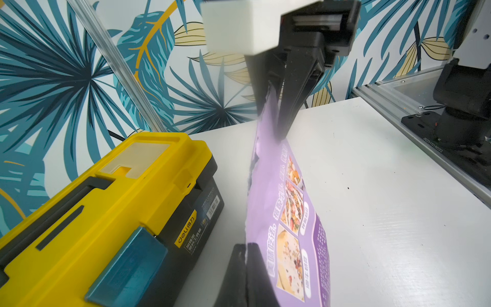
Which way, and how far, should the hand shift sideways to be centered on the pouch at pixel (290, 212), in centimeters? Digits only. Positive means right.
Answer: 3.9
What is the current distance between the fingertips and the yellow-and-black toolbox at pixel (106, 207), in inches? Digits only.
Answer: 7.4
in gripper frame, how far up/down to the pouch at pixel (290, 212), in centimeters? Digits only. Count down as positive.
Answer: 2.3
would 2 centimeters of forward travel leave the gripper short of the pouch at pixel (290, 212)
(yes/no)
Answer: Yes.
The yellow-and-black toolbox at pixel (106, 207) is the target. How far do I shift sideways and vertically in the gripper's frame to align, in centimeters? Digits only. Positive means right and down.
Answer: -15.8, 5.2
